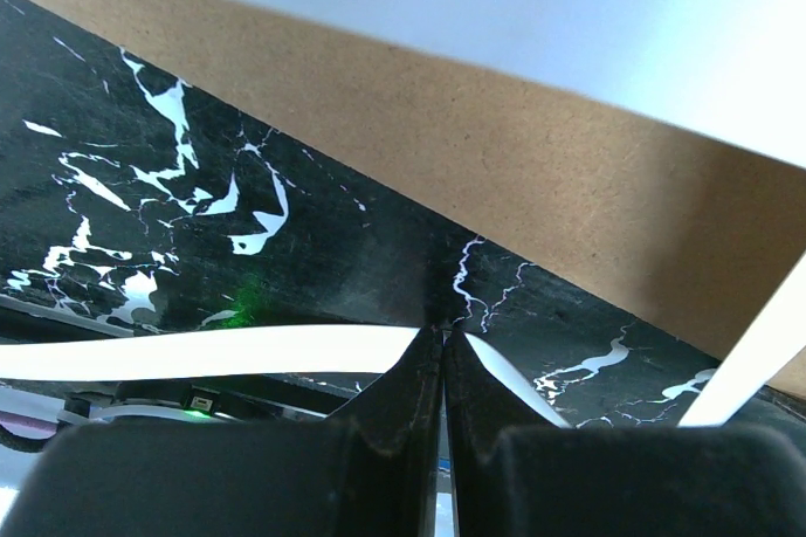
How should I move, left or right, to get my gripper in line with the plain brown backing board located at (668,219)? Right
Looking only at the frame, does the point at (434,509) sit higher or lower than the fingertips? Lower
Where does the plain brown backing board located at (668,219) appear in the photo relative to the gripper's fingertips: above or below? Above
